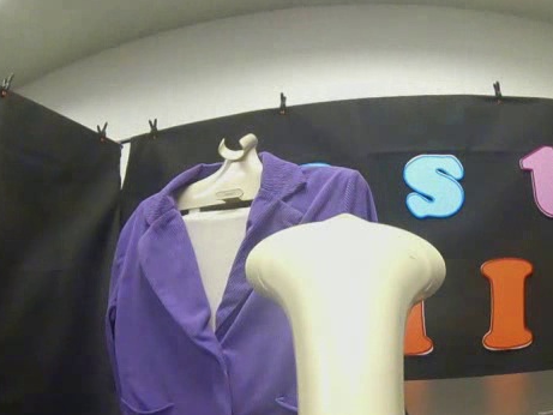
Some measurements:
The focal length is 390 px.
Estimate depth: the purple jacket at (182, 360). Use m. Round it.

0.5 metres

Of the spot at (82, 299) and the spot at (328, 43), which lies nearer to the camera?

the spot at (82, 299)

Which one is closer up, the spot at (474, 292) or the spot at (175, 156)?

the spot at (474, 292)

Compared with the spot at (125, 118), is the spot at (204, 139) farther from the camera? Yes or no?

no

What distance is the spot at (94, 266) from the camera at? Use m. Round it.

1.3 metres

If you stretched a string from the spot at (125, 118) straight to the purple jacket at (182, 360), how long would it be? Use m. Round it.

1.7 metres

